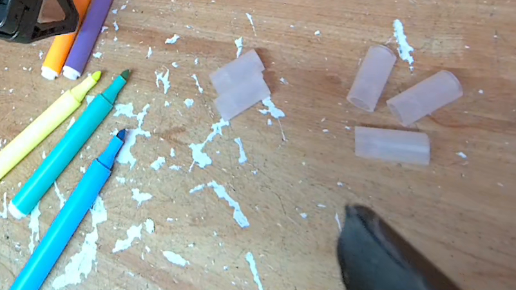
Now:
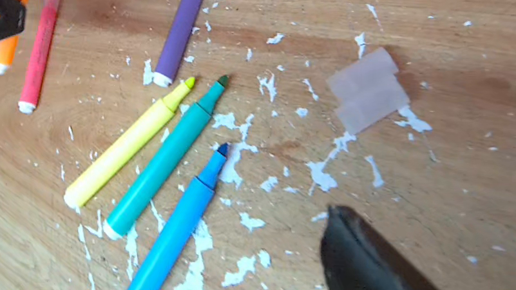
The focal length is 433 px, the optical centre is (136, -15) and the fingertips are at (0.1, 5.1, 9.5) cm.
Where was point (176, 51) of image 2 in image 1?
[86, 47]
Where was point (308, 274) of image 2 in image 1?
[184, 236]
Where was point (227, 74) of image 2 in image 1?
[129, 69]
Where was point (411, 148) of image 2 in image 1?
[268, 131]
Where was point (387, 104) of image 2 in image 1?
[254, 95]
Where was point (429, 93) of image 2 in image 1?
[285, 87]
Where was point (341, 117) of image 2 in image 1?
[218, 106]
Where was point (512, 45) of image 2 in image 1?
[345, 51]
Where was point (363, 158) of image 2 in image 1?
[233, 139]
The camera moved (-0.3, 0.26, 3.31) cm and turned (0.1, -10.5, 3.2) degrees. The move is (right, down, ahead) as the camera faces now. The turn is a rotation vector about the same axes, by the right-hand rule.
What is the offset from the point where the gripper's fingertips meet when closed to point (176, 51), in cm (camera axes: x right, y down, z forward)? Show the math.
In image 1: (86, 47)
Lens distortion: small
Corrected for the turn = (86, 47) rotated by (-0.1, 10.5, -3.2) degrees = (169, 48)
Shift in x = 169 − 176 = -7 px, too small to triangulate
Estimated depth ≈ 32.6 cm
Right of the camera ≈ 3.0 cm
Down from the camera ≈ 4.6 cm
Offset = (right, down, depth) − fingertips = (3.0, 4.6, 32.6) − (0.1, 5.1, 9.5) = (2.9, -0.5, 23.1) cm
If I closed now, would that point be between the fingertips? no
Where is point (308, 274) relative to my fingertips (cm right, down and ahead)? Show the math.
In image 1: (184, 236)
Lens distortion: small
Corrected for the turn = (184, 236) rotated by (-0.1, 10.5, -3.2) degrees = (282, 242)
Shift in y = 242 − 274 = -32 px
Pixels from centre = 242 − (-15) = 257 px
Depth = (focal length × move down − pixels from centre × move ahead) ÷ shift = (433 × 0.26 − 257 × 3.31) ÷ (-32) = (112.58 − 850.67) ÷ (-32) = -738.09 ÷ (-32) = 23.1 cm
Right of the camera ≈ 9.2 cm
Down from the camera ≈ 14.4 cm
Offset = (right, down, depth) − fingertips = (9.2, 14.4, 23.1) − (0.1, 5.1, 9.5) = (9.1, 9.3, 13.6) cm
If I closed now, would that point be between the fingertips? no
